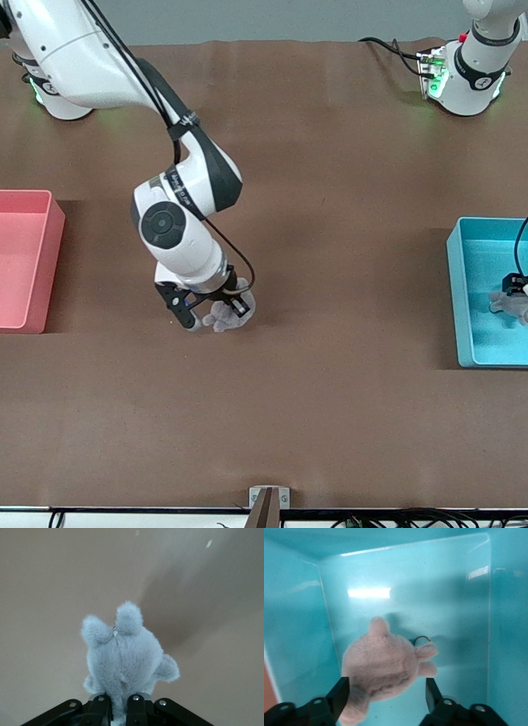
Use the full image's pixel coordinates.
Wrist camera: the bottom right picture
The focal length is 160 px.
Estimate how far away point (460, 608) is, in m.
0.21
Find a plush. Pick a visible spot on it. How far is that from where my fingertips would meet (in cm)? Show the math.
Where the fingertips would meet: pixel (387, 689), depth ≈ 16.4 cm
Plush: pixel (381, 664), depth ≈ 15.4 cm
Forward = object depth - fingertip depth = 15.4 - 16.4 = -1.0 cm
Right of the fingertips ≈ -0.5 cm
Down from the fingertips ≈ -2.8 cm
Straight-line distance = √(forward² + right² + down²) = √((-1.0)² + (-0.5)² + (-2.8)²) = 3.0 cm
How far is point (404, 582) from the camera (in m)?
0.20
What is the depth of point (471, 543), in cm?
18.8
